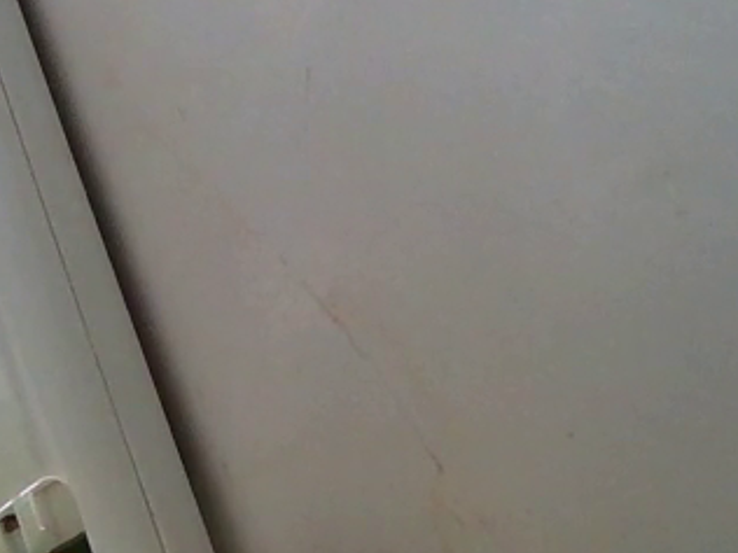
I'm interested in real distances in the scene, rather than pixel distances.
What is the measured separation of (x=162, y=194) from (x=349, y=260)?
0.031m

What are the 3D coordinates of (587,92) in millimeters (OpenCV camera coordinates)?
(15, -13, 66)

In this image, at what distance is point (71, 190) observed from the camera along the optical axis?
107mm

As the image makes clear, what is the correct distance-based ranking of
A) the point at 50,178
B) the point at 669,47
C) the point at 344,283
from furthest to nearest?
the point at 50,178
the point at 344,283
the point at 669,47

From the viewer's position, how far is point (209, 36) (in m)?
0.094

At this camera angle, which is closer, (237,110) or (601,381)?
(601,381)

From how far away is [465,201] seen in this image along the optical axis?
7.4cm

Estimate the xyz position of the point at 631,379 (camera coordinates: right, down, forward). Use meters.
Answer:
(0.018, 0.007, 0.066)

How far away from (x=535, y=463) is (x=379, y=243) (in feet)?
0.075

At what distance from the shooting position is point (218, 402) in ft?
0.332

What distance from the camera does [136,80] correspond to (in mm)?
104

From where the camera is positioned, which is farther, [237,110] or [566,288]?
[237,110]

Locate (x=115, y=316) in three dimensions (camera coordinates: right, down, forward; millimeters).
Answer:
(-29, 5, 102)

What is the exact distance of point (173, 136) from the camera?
0.329 feet

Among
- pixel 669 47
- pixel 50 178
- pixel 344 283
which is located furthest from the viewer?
pixel 50 178

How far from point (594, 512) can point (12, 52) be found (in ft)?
0.285

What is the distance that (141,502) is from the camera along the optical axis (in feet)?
0.311

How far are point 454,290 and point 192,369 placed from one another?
0.040m

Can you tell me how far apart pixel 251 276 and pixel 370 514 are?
27mm

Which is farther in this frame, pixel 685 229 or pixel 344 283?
pixel 344 283

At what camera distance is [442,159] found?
0.075 metres

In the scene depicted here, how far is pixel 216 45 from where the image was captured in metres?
0.093

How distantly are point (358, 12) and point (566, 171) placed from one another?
0.024m
